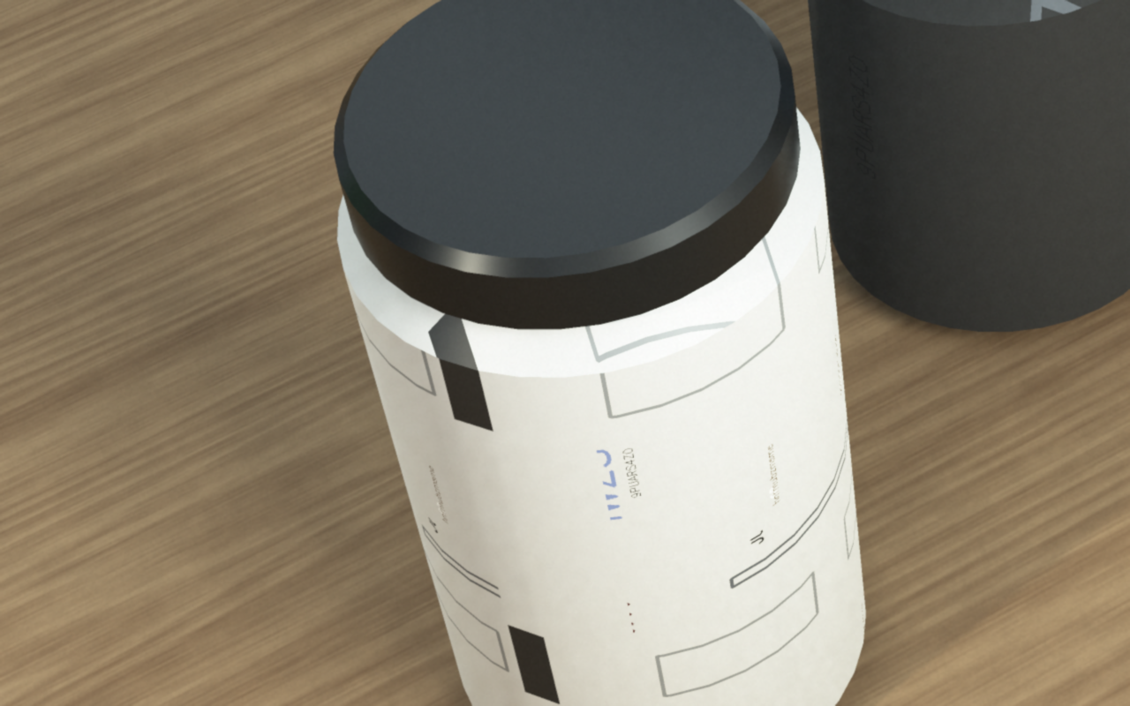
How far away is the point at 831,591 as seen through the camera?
1.506ft

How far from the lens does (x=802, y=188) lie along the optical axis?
40.7 cm

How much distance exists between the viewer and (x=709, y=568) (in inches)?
16.89

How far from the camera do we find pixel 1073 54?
484 mm

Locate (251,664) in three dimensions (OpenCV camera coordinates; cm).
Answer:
(-6.1, 6.1, 51.3)

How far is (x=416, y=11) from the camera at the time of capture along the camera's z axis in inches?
25.29

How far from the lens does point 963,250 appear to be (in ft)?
1.71

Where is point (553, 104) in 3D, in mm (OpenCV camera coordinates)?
(-2, -38, 403)

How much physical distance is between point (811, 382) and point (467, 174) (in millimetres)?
68

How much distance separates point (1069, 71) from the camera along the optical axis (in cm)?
48.7

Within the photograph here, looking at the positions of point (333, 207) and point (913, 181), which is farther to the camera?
point (333, 207)

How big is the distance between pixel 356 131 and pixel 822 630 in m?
0.13

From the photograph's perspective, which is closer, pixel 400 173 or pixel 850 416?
pixel 400 173

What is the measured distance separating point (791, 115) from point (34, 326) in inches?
9.62

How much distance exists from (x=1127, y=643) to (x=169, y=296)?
0.740ft

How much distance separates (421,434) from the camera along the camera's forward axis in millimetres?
420

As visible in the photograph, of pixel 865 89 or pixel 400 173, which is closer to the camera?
pixel 400 173

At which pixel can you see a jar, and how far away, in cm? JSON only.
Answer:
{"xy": [608, 349], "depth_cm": 39.1}
